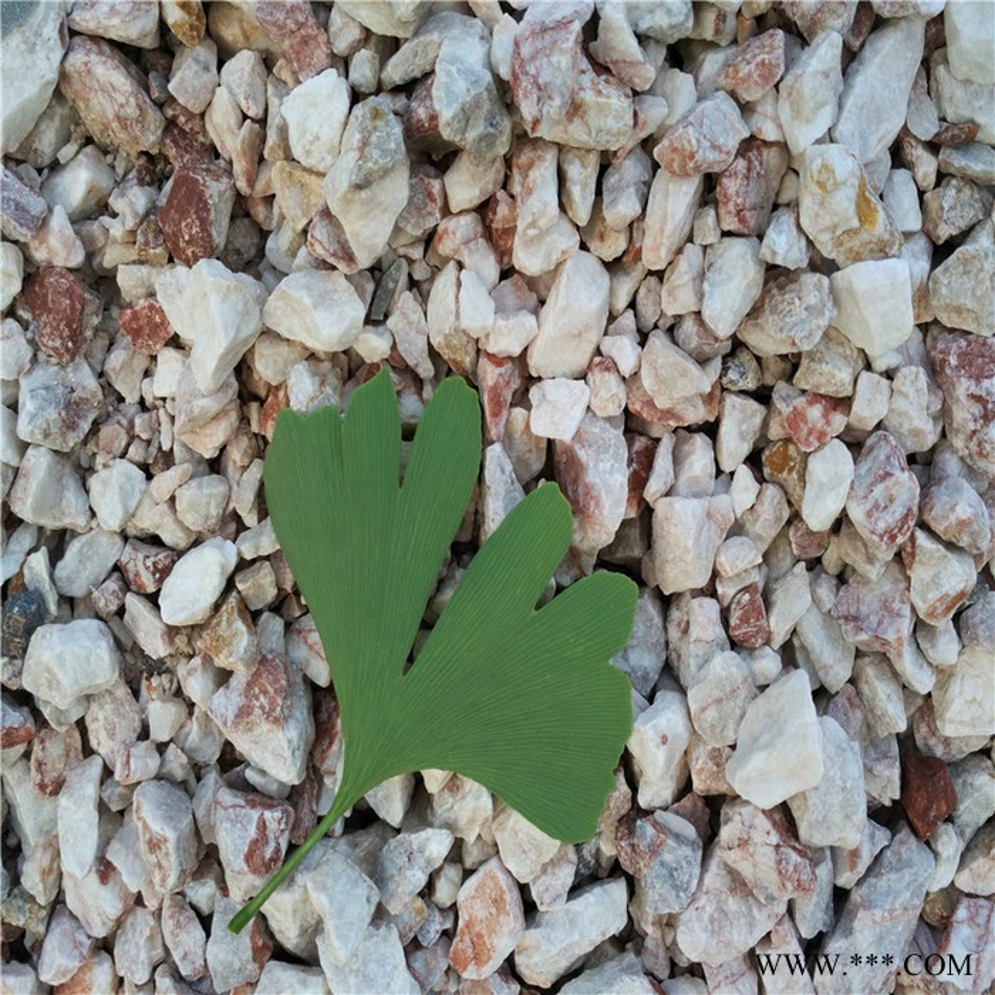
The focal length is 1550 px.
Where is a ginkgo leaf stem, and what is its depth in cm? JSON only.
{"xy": [293, 862], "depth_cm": 24.2}
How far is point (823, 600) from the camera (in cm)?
25.4
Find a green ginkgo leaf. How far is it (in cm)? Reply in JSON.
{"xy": [478, 646], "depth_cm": 24.4}
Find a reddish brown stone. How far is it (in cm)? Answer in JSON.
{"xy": [110, 97], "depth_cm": 25.3}
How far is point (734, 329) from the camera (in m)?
0.244
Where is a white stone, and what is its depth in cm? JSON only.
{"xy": [368, 179], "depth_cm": 23.8}
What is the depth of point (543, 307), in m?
0.249
